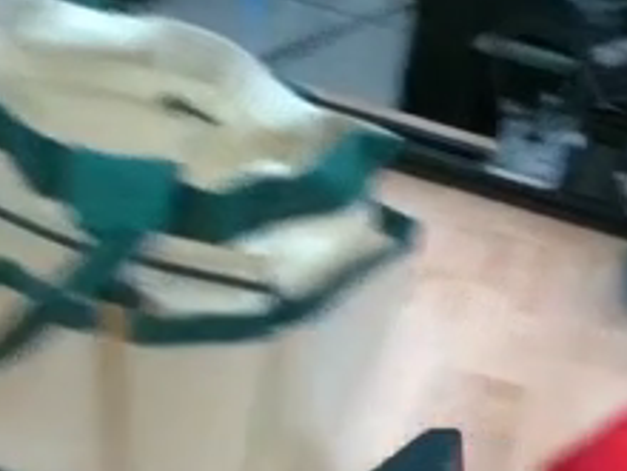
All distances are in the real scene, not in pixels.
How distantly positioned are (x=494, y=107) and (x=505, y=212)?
1.308ft

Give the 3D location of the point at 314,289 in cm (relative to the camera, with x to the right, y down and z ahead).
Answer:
(0.1, 1.6, 27.7)

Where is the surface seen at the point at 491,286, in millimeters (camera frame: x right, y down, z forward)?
(111, 32, 571)

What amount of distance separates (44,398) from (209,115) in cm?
11.0

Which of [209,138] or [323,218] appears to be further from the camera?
[209,138]

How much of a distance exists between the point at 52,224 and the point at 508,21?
33.58 inches

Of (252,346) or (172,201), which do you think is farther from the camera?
(252,346)

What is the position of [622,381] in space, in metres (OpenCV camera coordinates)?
(0.169, 0.080, 0.486)

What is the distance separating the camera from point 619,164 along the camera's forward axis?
2.336ft

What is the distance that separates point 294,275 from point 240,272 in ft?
0.055

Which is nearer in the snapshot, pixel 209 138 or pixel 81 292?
pixel 81 292

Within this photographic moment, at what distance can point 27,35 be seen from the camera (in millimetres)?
348

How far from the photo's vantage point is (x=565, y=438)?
42.2 cm

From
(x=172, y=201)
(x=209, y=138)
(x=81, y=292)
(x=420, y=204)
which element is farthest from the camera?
(x=420, y=204)

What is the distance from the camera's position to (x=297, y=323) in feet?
0.909

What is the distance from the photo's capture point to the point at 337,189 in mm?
273

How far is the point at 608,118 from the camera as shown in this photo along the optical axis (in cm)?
71.2

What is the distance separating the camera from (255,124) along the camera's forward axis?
0.329 meters

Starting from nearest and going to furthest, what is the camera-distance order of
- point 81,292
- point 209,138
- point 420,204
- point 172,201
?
1. point 172,201
2. point 81,292
3. point 209,138
4. point 420,204

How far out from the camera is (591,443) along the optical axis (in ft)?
1.053

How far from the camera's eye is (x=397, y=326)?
501mm

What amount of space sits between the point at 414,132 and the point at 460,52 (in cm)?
30.3

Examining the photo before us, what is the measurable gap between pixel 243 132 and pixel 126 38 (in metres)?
0.061
